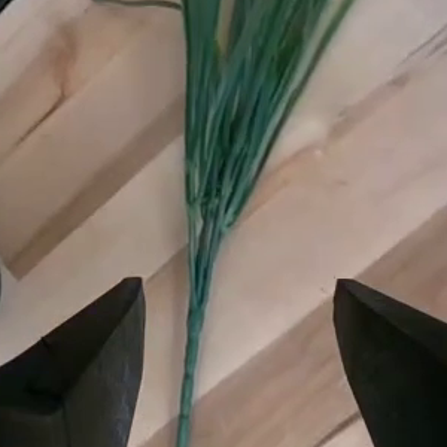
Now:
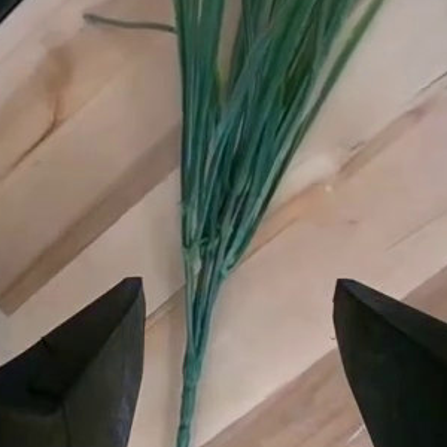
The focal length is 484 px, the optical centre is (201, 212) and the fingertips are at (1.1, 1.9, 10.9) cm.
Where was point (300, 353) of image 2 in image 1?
[296, 303]
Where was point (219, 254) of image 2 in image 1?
[219, 213]
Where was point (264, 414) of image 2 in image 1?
[263, 362]
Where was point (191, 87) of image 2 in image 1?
[195, 53]
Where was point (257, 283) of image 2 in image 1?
[255, 239]
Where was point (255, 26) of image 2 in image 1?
[250, 1]
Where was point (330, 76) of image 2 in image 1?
[319, 48]
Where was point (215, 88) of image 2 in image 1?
[215, 57]
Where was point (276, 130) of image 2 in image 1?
[271, 95]
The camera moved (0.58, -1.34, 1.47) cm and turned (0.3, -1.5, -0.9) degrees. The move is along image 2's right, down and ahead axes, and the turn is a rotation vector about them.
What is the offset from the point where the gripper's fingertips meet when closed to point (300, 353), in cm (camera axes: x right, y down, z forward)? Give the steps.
Match in image 1: (296, 303)
Lens distortion: small
Corrected for the turn = (296, 303) rotated by (-0.3, 1.5, 0.9) degrees = (308, 308)
Disparity in y = 308 - 353 = -45 px
Pixels from centre = 308 - 212 = 96 px
Depth = (focal length * move down - pixels from centre * move ahead) / disparity = (484 * (-1.34) - 96 * 1.47) / (-45) = (-648.56 - 141.12) / (-45) = -789.68 / (-45) = 17.5 cm
Right of the camera = (x - centre x) * depth / focal length = (300 - 201) * 17.5 / 484 = 3.6 cm
Down from the camera = (y - centre y) * depth / focal length = (353 - 212) * 17.5 / 484 = 5.1 cm
From the fingertips = (right, down, depth) - fingertips = (3.6, 5.1, 17.5) - (1.1, 1.9, 10.9) = (2.5, 3.2, 6.6) cm
Is that point where the fingertips would close? no
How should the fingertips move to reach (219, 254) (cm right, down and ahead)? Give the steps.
Match in image 1: (219, 213)
Lens distortion: small
Corrected for the turn = (219, 213) rotated by (-0.3, 1.5, 0.9) degrees = (232, 216)
Disparity in y = 216 - 254 = -38 px
Pixels from centre = 216 - 212 = 4 px
Depth = (focal length * move down - pixels from centre * move ahead) / disparity = (484 * (-1.34) - 4 * 1.47) / (-38) = (-648.56 - 5.88) / (-38) = -654.44 / (-38) = 17.2 cm
Right of the camera = (x - centre x) * depth / focal length = (219 - 201) * 17.2 / 484 = 0.6 cm
Down from the camera = (y - centre y) * depth / focal length = (254 - 212) * 17.2 / 484 = 1.5 cm
From the fingertips = (right, down, depth) - fingertips = (0.6, 1.5, 17.2) - (1.1, 1.9, 10.9) = (-0.5, -0.4, 6.3) cm
Is that point where the fingertips would close? no
